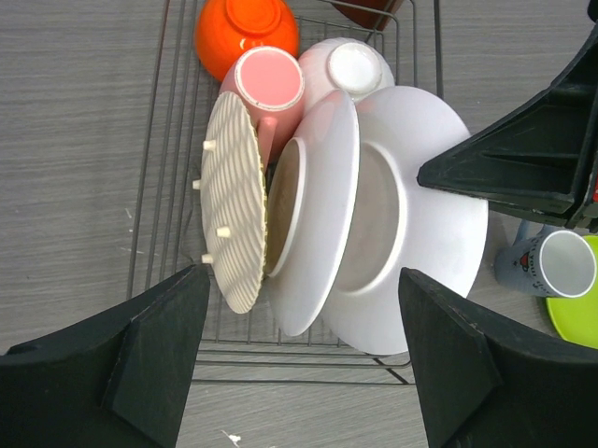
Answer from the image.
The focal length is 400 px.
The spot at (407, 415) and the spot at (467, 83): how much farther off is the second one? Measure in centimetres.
approximately 9 centimeters
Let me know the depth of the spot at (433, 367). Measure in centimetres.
approximately 11 centimeters
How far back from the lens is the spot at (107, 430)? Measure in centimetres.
approximately 8 centimeters
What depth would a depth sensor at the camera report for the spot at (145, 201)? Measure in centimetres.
approximately 42 centimeters
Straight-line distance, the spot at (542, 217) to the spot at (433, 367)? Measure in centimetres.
approximately 16 centimeters
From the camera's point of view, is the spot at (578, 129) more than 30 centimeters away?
no
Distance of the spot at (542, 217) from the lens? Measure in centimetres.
approximately 23 centimeters
